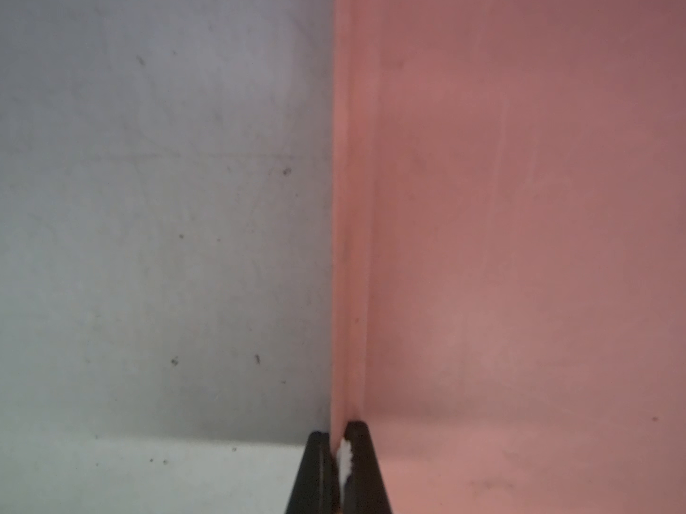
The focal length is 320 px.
> What distance separates the counter at [73, 223] from the camera? Say it as you would aloud.
seventy-two millimetres
> What's farther from the viewpoint: the surface at [394, 421] or the surface at [261, 76]?
the surface at [394, 421]
> Can you measure the counter at [73, 223] to the surface at [170, 444]? Say it as you would aloud.
sixty-eight millimetres
> Which of these two is further from the camera: the surface at [170, 444], the surface at [193, 202]?
the surface at [170, 444]
> Guess how far the surface at [65, 229] is from the lens. Say it as you would aloud.
seventy-two millimetres
> Determine whether the surface at [145, 32] is positioned farther from the camera than the surface at [529, 276].
no
> So how far is the surface at [529, 276] from the surface at [65, 229]? Say it as you would aloud.
one hundred sixteen millimetres
> Measure the straight-line distance from the surface at [394, 421] to the surface at [145, 32]. Say it as you would aloud.
one hundred ten millimetres
